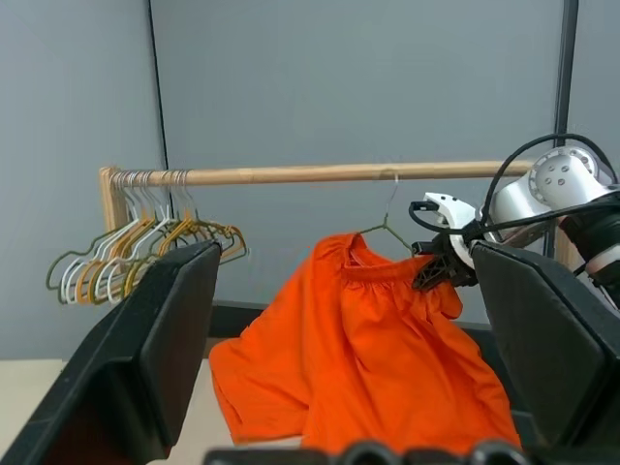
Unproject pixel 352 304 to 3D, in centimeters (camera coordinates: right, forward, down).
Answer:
(6.2, 53.0, 9.8)

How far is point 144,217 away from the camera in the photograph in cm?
64.8

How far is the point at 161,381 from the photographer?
0.066 metres

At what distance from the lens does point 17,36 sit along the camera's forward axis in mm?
788

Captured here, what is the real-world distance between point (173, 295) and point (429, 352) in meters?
0.464

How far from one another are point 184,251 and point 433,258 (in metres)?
0.407

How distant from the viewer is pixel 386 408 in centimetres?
45.7

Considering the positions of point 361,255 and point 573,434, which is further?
point 361,255

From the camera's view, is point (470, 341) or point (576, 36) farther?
point (576, 36)

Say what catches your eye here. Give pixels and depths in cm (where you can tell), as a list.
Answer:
- wire hanger (387, 208)
- shorts (369, 358): 49.3 cm
- wooden rail (320, 174): 62.6 cm

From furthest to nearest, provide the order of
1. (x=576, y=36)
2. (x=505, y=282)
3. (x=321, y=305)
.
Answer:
(x=576, y=36), (x=321, y=305), (x=505, y=282)

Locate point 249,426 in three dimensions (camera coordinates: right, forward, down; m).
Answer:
(-0.070, 0.459, 0.234)

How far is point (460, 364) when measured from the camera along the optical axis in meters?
0.444

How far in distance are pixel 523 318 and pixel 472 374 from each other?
40.3 centimetres

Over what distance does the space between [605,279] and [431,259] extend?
182mm

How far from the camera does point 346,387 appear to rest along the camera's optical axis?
0.482 meters

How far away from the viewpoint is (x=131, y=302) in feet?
0.230

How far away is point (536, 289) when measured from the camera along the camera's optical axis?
0.251 ft
